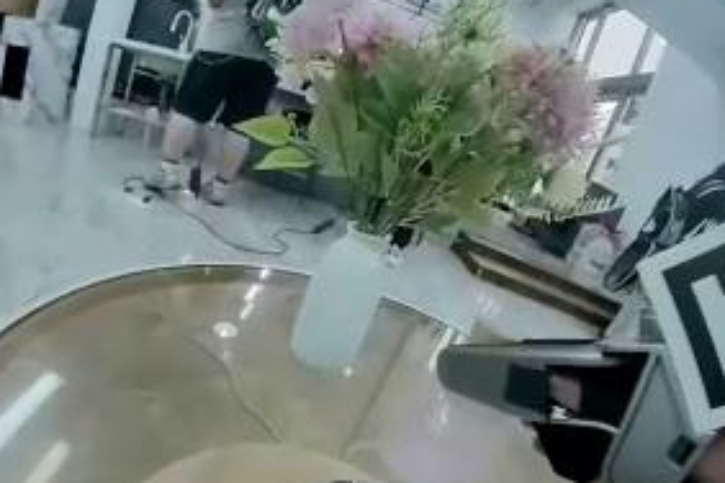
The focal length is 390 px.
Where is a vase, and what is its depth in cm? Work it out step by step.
Position in the image: (343, 294)
Opposite edges: (313, 366), (369, 234)
Span in the image = √((369 - 313)² + (366 - 234)²) = 143 px
Real span ≈ 12.1 cm
Depth = focal length × real span / span in the image = 390 × 12.1 / 143 = 33.0 cm
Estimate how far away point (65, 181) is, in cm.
160.7
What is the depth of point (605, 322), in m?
2.800
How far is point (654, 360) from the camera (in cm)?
11.8
